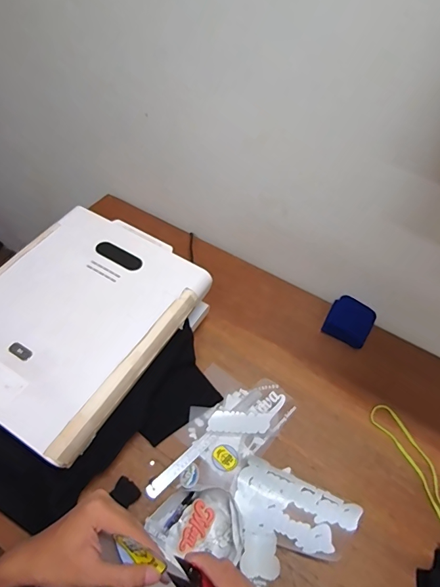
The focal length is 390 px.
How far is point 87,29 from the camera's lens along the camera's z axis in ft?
4.887

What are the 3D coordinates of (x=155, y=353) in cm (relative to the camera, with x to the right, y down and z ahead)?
(-12.9, 12.2, 75.8)

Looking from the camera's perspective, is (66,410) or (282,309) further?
(282,309)

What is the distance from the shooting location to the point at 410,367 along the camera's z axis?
3.218 feet

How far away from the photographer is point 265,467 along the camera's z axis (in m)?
0.782

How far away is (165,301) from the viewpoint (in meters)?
0.813

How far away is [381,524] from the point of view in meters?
0.762

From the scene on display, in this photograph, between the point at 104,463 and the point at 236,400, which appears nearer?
the point at 104,463

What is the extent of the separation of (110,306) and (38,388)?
0.706 feet

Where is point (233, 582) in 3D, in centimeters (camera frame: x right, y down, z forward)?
(1.1, 23.1, 29.3)

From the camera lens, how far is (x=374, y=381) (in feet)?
3.189

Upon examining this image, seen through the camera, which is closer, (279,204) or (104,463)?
(104,463)

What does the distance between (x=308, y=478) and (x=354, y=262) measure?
582mm

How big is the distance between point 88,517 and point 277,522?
533mm

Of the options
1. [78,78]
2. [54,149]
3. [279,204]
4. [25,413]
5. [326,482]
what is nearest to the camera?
[25,413]

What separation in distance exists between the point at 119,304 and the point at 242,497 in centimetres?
46.4

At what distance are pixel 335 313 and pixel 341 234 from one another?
221 millimetres

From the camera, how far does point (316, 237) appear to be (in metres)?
1.115

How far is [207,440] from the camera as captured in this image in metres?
0.811

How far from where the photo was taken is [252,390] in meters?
0.902

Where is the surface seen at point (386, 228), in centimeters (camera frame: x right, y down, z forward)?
(41.9, -16.2, 104.0)

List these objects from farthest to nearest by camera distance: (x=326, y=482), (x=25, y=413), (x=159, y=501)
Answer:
(x=326, y=482) > (x=159, y=501) > (x=25, y=413)

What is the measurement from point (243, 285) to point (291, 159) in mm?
361
